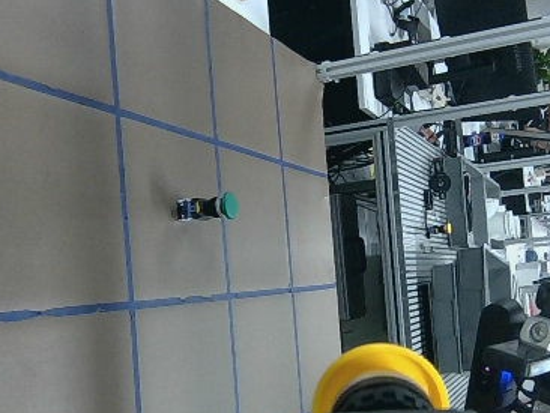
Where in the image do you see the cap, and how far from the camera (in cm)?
(382,377), 17.8 cm

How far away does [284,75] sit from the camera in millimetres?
1368

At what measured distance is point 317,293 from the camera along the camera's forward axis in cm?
139.7

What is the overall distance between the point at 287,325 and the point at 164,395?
394 mm

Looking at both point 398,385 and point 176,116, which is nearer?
point 398,385

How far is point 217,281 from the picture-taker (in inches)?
41.45

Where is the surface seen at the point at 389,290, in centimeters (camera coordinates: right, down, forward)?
(32.3, 23.6, 192.5)

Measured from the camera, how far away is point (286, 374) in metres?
1.23

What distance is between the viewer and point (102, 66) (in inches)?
34.51

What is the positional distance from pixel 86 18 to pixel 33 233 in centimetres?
27.6

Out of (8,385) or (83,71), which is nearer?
(8,385)

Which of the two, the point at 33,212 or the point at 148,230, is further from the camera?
the point at 148,230

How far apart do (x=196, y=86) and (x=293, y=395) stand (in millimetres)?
571

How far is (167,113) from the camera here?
0.99 meters

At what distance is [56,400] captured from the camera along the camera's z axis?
737 mm

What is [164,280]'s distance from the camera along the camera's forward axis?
3.067 feet

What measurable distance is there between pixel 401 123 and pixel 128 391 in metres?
1.33

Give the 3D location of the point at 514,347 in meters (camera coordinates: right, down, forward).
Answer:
(0.106, 0.062, 0.296)
